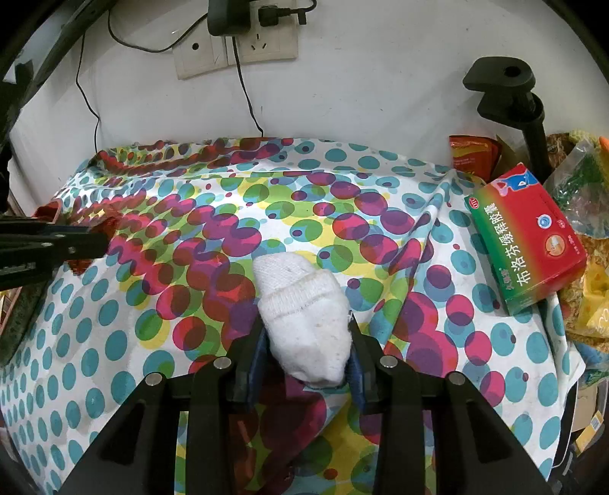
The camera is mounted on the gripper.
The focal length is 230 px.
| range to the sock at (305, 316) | 3.7 inches |
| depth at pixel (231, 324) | 5.2 inches |
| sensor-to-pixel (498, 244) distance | 5.0 inches |
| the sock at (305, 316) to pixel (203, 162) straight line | 10.6 inches |
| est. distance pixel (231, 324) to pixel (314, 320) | 2.5 inches |
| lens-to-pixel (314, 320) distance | 3.6 inches |
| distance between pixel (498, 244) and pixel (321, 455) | 6.9 inches |
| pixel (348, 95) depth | 8.6 inches |
